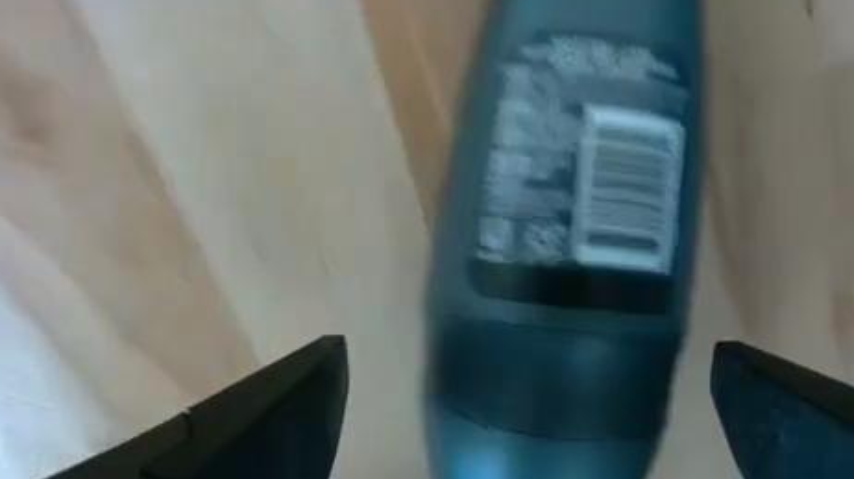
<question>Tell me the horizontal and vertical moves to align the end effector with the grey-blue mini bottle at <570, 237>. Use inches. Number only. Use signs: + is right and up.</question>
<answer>(0.2, 1.1)</answer>
